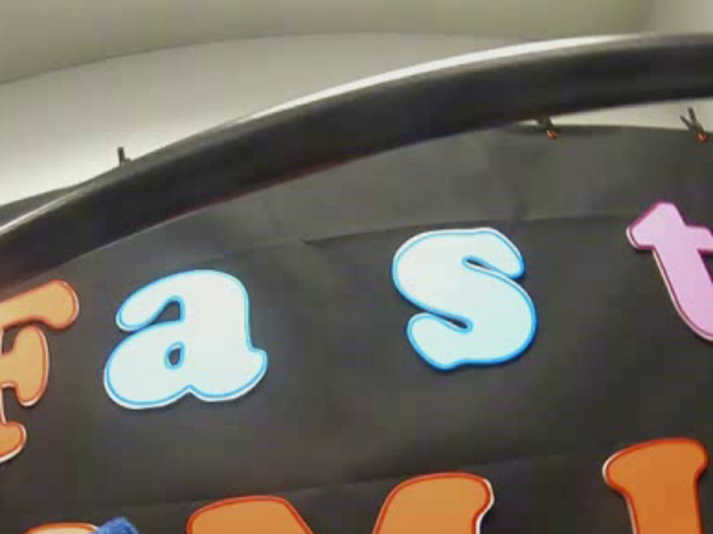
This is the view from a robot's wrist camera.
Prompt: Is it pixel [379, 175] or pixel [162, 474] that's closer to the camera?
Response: pixel [162, 474]

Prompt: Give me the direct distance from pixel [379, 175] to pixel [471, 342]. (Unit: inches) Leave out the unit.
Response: 15.6

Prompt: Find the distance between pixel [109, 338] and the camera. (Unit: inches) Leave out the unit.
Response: 30.8

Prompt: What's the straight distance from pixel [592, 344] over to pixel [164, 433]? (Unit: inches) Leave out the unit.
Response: 24.3

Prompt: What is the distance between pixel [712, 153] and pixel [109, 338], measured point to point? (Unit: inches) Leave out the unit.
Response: 51.3

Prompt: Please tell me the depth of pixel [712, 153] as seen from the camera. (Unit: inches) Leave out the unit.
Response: 45.8

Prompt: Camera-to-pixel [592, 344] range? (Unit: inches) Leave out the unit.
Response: 32.0

